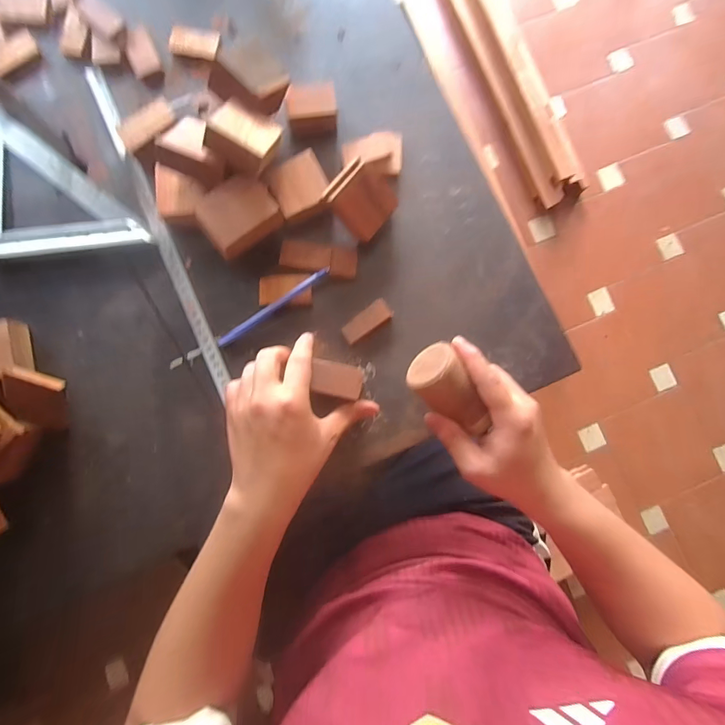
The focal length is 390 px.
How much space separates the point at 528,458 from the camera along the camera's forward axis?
0.323 meters

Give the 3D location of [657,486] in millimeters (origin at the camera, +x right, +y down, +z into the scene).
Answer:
(979, 411, 1303)

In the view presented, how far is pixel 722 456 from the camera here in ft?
4.213

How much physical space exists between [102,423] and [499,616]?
439 millimetres

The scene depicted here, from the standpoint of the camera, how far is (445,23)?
1432 millimetres

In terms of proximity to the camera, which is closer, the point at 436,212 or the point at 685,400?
the point at 436,212

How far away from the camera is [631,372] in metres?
1.305

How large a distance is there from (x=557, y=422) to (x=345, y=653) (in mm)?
1131

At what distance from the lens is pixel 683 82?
134.6 centimetres

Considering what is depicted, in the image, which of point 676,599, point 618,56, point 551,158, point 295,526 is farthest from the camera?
point 618,56

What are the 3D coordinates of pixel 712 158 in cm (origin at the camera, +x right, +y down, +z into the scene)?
(125.8, -73.6, 141.4)

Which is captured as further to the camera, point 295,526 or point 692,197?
point 692,197

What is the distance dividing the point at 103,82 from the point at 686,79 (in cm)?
179.1

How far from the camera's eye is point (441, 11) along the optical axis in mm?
1435

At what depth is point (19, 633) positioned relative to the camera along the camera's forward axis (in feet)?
3.703

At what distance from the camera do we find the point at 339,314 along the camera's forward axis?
0.430m

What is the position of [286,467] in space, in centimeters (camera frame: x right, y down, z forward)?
(-6.1, 8.5, 31.8)

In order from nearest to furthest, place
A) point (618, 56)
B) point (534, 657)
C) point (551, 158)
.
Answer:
point (534, 657) < point (551, 158) < point (618, 56)

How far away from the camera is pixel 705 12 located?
1.445m

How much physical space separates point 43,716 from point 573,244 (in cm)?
216.4

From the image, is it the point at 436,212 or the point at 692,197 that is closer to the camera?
the point at 436,212

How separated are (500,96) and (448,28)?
0.361 metres

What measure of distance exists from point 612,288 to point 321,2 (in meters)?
1.238
